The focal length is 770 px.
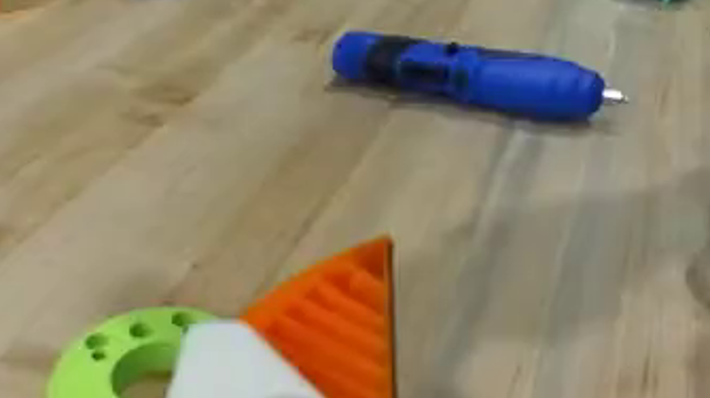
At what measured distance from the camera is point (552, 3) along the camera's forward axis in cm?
77.7

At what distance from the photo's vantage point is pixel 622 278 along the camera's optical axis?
437 millimetres

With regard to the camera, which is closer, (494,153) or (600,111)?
(494,153)

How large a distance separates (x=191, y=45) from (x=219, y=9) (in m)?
0.078

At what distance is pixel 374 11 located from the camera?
726mm

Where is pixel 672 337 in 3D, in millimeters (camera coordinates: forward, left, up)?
(399, -169, -74)

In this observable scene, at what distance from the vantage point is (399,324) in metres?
0.395

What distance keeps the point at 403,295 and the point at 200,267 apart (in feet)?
0.364

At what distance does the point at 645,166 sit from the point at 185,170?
1.037 feet

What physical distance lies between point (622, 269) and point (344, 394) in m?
0.338

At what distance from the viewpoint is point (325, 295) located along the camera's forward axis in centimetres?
17.0

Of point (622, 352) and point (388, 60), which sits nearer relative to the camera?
point (622, 352)

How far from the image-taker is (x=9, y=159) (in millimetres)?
491

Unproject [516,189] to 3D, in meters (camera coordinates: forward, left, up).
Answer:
(0.503, -0.106, 0.006)

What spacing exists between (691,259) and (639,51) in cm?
30.5

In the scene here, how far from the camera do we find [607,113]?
0.597m

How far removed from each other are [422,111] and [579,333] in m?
0.236

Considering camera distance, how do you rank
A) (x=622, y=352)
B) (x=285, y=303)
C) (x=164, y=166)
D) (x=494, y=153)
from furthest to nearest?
(x=494, y=153)
(x=164, y=166)
(x=622, y=352)
(x=285, y=303)

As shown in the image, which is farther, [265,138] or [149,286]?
[265,138]

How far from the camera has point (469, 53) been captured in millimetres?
572

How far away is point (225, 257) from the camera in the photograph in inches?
16.87

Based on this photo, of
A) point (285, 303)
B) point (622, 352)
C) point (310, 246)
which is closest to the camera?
point (285, 303)

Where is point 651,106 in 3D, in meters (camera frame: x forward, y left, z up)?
(0.613, -0.239, 0.074)
